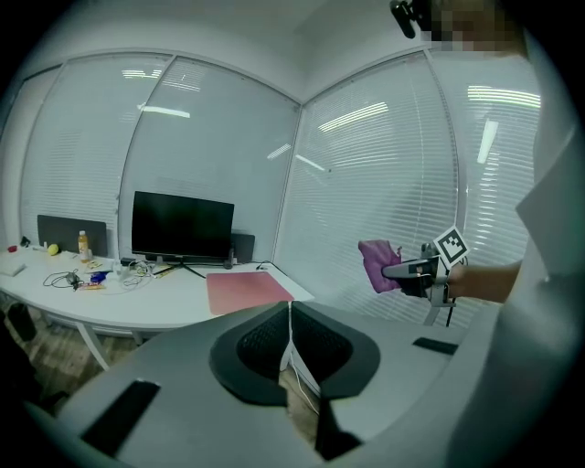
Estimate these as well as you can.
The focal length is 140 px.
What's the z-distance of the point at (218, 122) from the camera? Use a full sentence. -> The distance between the lens and the point at (218, 122) is 0.800 m.
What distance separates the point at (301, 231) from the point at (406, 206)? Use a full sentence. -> distance from the point at (301, 231) to the point at (406, 206) is roughly 0.709 m
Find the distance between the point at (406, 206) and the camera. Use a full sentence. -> The photo places the point at (406, 206) at a depth of 0.488 m.
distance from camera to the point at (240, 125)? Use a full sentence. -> The point at (240, 125) is at a depth of 0.904 m.
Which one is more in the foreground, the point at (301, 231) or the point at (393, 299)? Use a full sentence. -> The nearer to the camera, of the point at (301, 231) and the point at (393, 299), is the point at (393, 299).
